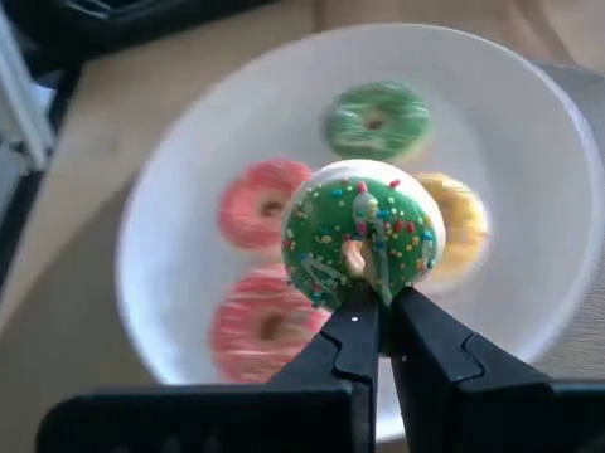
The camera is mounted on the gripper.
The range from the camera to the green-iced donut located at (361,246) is 99 millimeters.
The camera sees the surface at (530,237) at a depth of 137 millimeters.
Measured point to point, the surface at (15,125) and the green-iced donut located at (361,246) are 274 millimeters apart.
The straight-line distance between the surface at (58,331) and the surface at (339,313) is 177 millimeters.
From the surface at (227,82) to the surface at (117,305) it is 125 millimeters.
